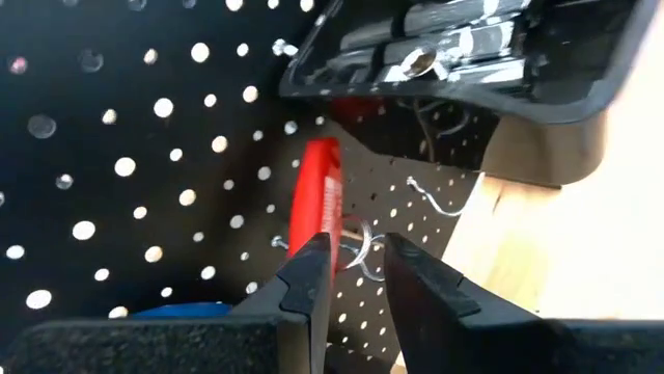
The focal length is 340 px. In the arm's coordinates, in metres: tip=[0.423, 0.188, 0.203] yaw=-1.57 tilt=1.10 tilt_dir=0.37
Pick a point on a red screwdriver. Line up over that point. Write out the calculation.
Red screwdriver: pixel (314, 197)
Going straight down, the gripper lands at: (510, 350)
Gap right in the image ~ -0.016 m
Gap up in the image ~ 0.023 m
Image right, in the arm's axes = (cos(yaw), sin(yaw)) = (cos(-1.57), sin(-1.57)) = (0.001, -1.000)
Image up, in the arm's axes = (-sin(yaw), cos(yaw)) = (1.000, 0.001)
Move = gap right * image right + gap up * image up = -0.016 * (0.001, -1.000) + 0.023 * (1.000, 0.001) = (0.023, 0.016) m
Target = tip + move = (0.423, 0.188) + (0.023, 0.016) = (0.446, 0.204) m
Distance to move = sqrt(0.023**2 + 0.016**2) = 0.028 m
Lined up before moving (within 0.02 m)? 0.028 >= 0.02, so no
